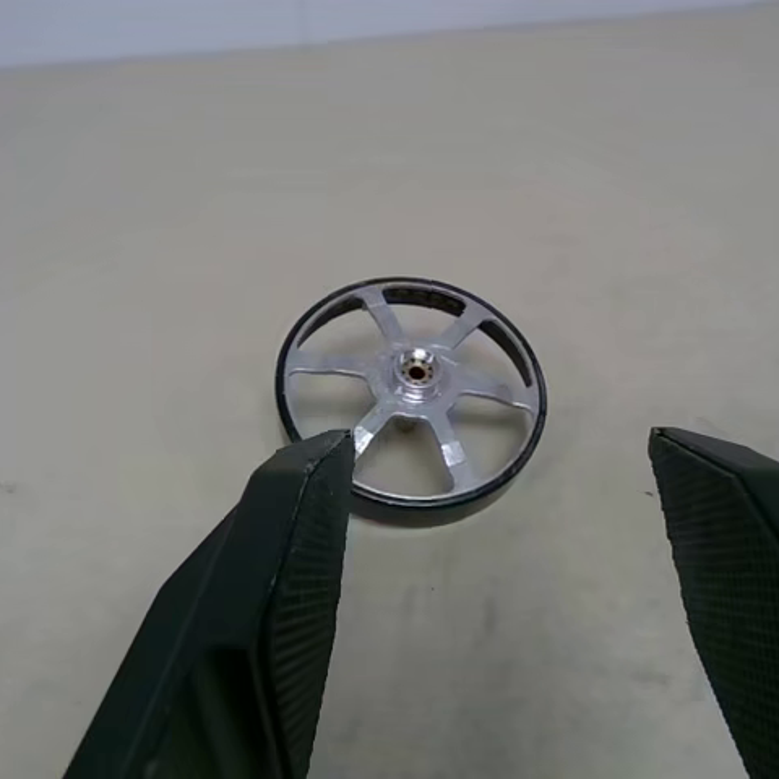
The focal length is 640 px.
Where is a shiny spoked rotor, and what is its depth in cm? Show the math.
Position in the image: (419, 374)
Edges: (323, 299), (502, 487)
Apparent span = sqrt((502 - 323)^2 + (487 - 299)^2) = 260 px
Physical span ≈ 7.1 cm
Distance from the camera = focal length * physical span / apparent span = 640 * 7.1 / 260 = 17.5 cm
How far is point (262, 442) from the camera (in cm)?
17.7
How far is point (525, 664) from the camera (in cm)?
13.3
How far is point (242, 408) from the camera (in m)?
0.18
